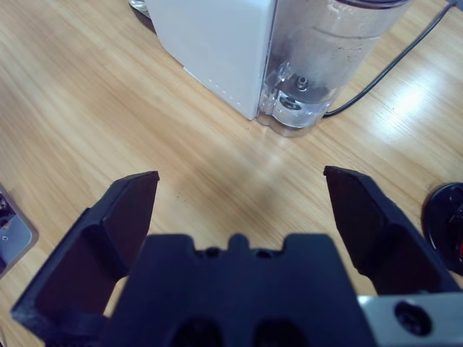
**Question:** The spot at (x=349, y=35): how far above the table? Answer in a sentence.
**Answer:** The spot at (x=349, y=35) is 14.6 cm above the table.

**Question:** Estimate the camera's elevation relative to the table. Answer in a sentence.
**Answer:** The lens's height over the table is 24.9 cm.

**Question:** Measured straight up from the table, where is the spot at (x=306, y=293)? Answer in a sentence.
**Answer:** Relative to the table, the height of the spot at (x=306, y=293) is 20.0 cm.

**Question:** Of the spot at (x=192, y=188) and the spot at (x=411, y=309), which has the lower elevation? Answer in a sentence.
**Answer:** Of the spot at (x=192, y=188) and the spot at (x=411, y=309), the spot at (x=192, y=188) is lower.

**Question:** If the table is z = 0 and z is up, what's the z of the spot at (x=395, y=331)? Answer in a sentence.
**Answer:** The spot at (x=395, y=331) is 20.1 cm above the table.

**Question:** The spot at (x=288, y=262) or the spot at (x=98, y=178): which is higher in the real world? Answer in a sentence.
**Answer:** The one that's higher is the spot at (x=288, y=262).

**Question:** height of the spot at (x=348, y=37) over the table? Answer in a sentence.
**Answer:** Relative to the table, the height of the spot at (x=348, y=37) is 14.4 cm.

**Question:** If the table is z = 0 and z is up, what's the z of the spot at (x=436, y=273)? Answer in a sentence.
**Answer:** Relative to the table, the height of the spot at (x=436, y=273) is 18.7 cm.

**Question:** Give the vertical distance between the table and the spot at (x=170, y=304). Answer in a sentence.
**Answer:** The spot at (x=170, y=304) is 20.0 cm above the table.

